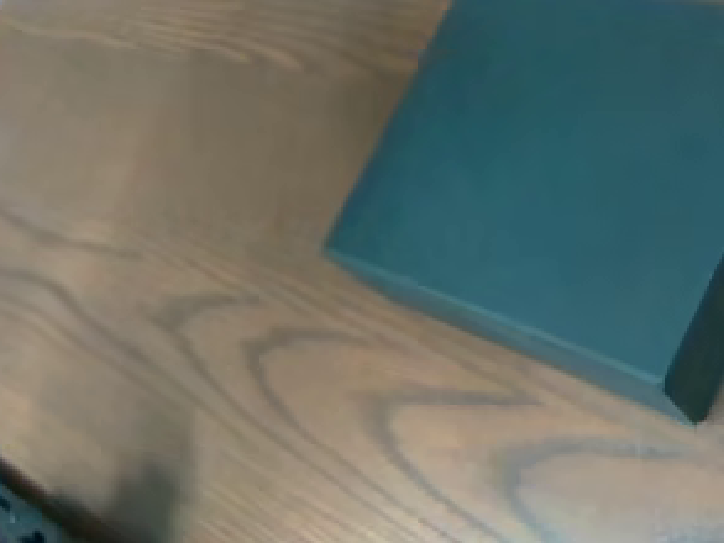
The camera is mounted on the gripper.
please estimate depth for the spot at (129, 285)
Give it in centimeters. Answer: 66.1 centimeters
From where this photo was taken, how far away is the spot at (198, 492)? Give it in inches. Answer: 21.5 inches
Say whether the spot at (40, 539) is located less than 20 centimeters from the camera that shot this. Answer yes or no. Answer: no
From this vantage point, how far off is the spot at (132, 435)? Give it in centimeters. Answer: 59.9 centimeters
